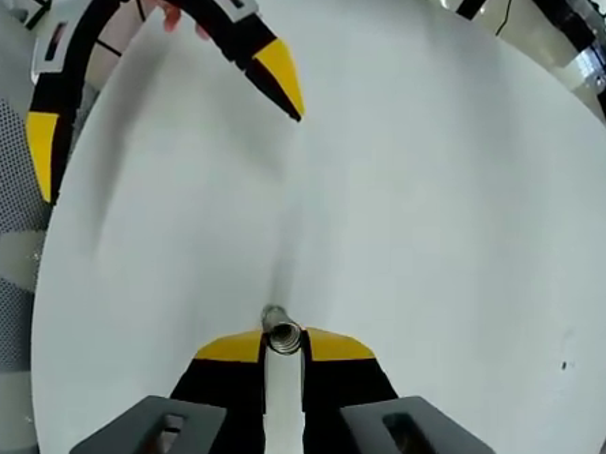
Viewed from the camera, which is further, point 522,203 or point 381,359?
point 522,203

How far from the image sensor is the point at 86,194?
0.176 metres

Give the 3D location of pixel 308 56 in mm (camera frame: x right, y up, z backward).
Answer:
(8, 156, -233)

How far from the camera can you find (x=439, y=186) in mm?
229

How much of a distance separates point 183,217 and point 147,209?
0.028 m

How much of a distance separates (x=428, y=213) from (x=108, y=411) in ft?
0.974

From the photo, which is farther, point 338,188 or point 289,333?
point 338,188

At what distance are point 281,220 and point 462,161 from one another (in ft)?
0.591

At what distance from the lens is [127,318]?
0.547ft

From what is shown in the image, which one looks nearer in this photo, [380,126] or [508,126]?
[380,126]

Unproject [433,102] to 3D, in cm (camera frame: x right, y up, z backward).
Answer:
(13.3, 12.0, -24.8)

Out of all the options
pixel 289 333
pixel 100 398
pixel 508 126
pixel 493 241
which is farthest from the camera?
pixel 508 126

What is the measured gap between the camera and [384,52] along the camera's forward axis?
0.252 m

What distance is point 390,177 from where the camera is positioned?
221 millimetres

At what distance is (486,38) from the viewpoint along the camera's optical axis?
306 millimetres

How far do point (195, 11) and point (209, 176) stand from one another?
0.114 metres

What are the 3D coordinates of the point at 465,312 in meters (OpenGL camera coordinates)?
(0.139, -0.074, -0.211)

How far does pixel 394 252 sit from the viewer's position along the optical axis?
20.9 centimetres

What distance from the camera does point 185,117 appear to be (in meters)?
0.202

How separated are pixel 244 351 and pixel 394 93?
0.812 feet

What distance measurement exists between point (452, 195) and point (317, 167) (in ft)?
0.406

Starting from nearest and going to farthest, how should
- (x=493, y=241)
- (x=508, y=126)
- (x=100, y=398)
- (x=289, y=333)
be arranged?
(x=289, y=333) < (x=100, y=398) < (x=493, y=241) < (x=508, y=126)

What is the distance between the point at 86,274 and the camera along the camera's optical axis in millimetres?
166
